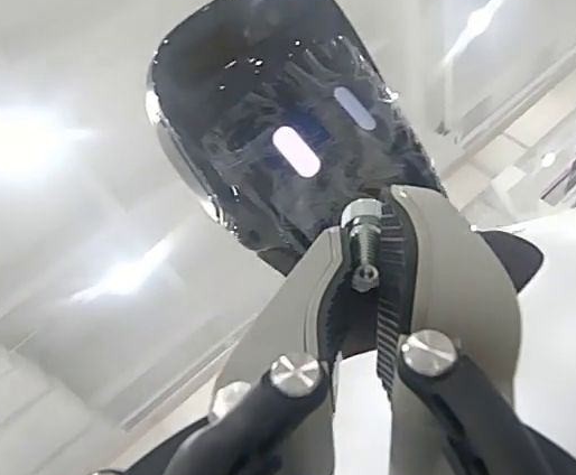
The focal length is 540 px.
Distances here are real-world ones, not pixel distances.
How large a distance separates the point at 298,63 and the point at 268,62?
2.0cm

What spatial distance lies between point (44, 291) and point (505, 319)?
4.42 metres

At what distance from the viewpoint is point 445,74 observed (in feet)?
15.10

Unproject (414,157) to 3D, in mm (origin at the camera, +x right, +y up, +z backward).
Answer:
(91, 56, -354)

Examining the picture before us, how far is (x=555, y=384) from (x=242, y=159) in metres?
0.22

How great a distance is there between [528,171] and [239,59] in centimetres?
508.5

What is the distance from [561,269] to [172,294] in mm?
4488

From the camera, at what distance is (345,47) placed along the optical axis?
1.191 ft

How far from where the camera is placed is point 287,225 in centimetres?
35.1

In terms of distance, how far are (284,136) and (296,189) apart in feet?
0.12

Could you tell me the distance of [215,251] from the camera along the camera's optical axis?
4563mm

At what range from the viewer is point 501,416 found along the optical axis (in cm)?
7.6

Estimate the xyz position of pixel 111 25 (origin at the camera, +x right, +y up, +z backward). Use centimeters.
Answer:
(-101.1, 128.1, -325.7)

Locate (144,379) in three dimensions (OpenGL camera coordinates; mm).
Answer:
(-1246, -1283, -5094)

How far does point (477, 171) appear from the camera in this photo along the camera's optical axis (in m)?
5.03

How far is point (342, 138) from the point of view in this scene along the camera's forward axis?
343 mm

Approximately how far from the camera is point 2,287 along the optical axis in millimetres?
3981

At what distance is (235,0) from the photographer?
35.2cm
